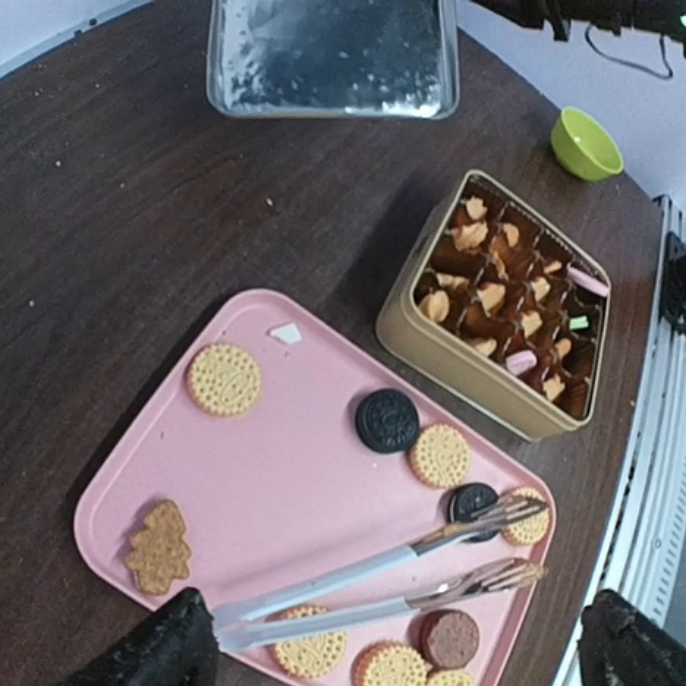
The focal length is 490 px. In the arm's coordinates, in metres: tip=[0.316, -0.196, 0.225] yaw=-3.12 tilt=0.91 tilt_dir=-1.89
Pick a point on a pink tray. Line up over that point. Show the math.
Pink tray: pixel (285, 499)
Spot straight below the gripper: (256, 582)
Error right in the picture ≈ 0.014 m
Error up in the picture ≈ 0.055 m
Picture right, in the arm's axes = (cos(yaw), sin(yaw)) = (cos(-3.12), sin(-3.12)) = (-1.000, -0.022)
Picture up, in the arm's axes = (-sin(yaw), cos(yaw)) = (0.022, -1.000)
Move = error right * picture right + error up * picture up = 0.014 * (-1.000, -0.022) + 0.055 * (0.022, -1.000) = (-0.013, -0.055) m
Goal = tip + move = (0.316, -0.196) + (-0.013, -0.055) = (0.303, -0.251) m
Length of the move = sqrt((-0.013)^2 + (-0.055)^2) = 0.057 m
Lined up before the move (within 0.02 m)? 0.057 >= 0.02, so no
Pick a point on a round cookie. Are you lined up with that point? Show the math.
Round cookie: pixel (223, 377)
Spot straight below the gripper: (256, 582)
Error right in the picture ≈ -0.034 m
Error up in the picture ≈ 0.124 m
Picture right, in the arm's axes = (cos(yaw), sin(yaw)) = (cos(-3.12), sin(-3.12)) = (-1.000, -0.022)
Picture up, in the arm's axes = (-sin(yaw), cos(yaw)) = (0.022, -1.000)
Move = error right * picture right + error up * picture up = -0.034 * (-1.000, -0.022) + 0.124 * (0.022, -1.000) = (0.037, -0.123) m
Goal = tip + move = (0.316, -0.196) + (0.037, -0.123) = (0.353, -0.319) m
Length of the move = sqrt(0.037^2 + (-0.123)^2) = 0.128 m
Lined up (within 0.02 m)? 0.128 >= 0.02, so no
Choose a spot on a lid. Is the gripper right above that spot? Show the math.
Lid: pixel (317, 57)
Spot straight below the gripper: (256, 582)
Error right in the picture ≈ -0.024 m (measured parallel to the ground, though from here the point appears right of the landing spot)
Error up in the picture ≈ 0.325 m
Picture right, in the arm's axes = (cos(yaw), sin(yaw)) = (cos(-3.12), sin(-3.12)) = (-1.000, -0.022)
Picture up, in the arm's axes = (-sin(yaw), cos(yaw)) = (0.022, -1.000)
Move = error right * picture right + error up * picture up = -0.024 * (-1.000, -0.022) + 0.325 * (0.022, -1.000) = (0.031, -0.324) m
Goal = tip + move = (0.316, -0.196) + (0.031, -0.324) = (0.347, -0.520) m
Length of the move = sqrt(0.031^2 + (-0.324)^2) = 0.325 m
Lined up (within 0.02 m)? 0.325 >= 0.02, so no
